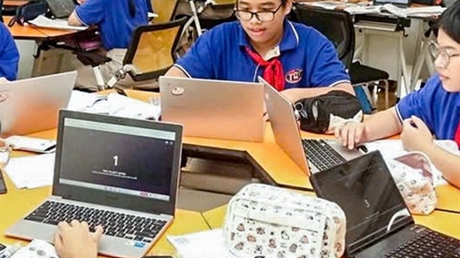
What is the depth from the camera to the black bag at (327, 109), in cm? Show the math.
Edges: (297, 120), (360, 103)
Real span parallel to the image plane: about 22.5 cm
Apparent span = sqrt((360 - 297)^2 + (120 - 103)^2) = 65 px
Focal length: about 780 px
Depth = focal length * real span / apparent span = 780 * 22.5 / 65 = 270.0 cm
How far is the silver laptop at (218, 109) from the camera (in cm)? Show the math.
Edges: (160, 104), (265, 111)
Real span parallel to the image plane: about 34.3 cm
Apparent span = sqrt((265 - 160)^2 + (111 - 104)^2) = 105 px
Depth = focal length * real span / apparent span = 780 * 34.3 / 105 = 254.8 cm
